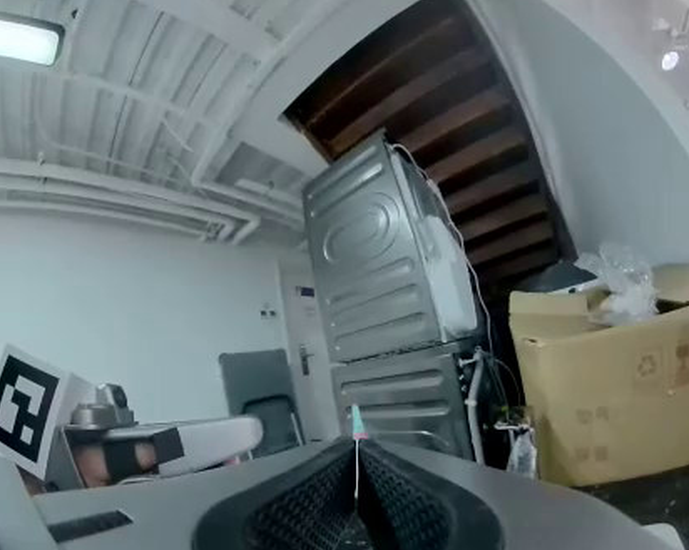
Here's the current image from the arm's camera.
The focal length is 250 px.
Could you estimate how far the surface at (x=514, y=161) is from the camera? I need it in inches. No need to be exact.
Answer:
58 in
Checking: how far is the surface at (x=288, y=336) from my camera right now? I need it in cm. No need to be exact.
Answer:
252 cm
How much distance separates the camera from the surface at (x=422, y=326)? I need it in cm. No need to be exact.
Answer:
73 cm
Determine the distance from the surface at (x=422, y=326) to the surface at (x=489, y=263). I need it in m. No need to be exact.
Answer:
1.59 m
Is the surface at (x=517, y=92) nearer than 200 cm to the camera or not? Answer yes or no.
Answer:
yes
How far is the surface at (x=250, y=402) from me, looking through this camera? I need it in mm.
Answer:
1780 mm
